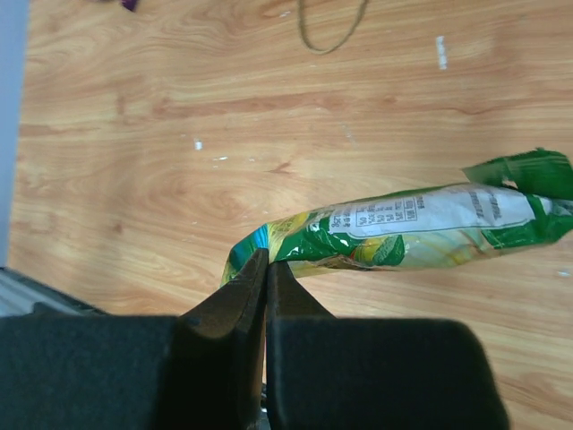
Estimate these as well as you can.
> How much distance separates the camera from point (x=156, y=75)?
I'd say 433 millimetres.
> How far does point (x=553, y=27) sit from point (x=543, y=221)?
Approximately 185 millimetres.
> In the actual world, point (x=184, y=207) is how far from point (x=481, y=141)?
About 297 millimetres.
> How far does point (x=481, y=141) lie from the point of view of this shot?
It's 240 millimetres away.
